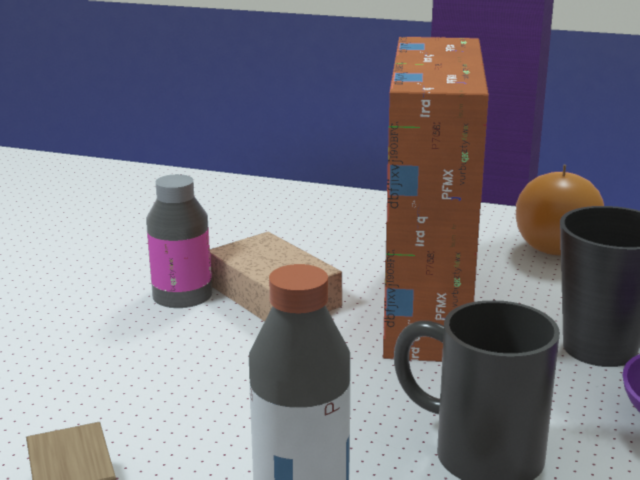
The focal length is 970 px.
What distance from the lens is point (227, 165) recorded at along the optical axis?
295.7cm

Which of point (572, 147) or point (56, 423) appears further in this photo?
point (572, 147)

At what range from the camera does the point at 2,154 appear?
1128 millimetres

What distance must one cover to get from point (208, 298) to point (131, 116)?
8.992ft

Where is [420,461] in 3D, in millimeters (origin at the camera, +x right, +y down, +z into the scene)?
(62, 137, 597)

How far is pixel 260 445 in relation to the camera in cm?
51.4

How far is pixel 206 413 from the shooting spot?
645mm

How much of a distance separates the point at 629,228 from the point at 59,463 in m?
0.431

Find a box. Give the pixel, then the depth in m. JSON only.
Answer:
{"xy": [433, 185], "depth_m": 0.648}

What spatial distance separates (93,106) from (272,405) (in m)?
3.205

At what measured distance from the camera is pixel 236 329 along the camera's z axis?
749mm

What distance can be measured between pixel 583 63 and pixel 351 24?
49.78 inches

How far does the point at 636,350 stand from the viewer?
699 mm

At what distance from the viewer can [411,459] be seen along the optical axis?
59.9 cm

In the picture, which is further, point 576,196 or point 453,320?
point 576,196

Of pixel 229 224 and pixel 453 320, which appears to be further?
pixel 229 224

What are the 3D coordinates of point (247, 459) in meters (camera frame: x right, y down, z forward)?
(-0.045, 0.136, 0.600)

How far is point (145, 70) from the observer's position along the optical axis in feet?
13.209
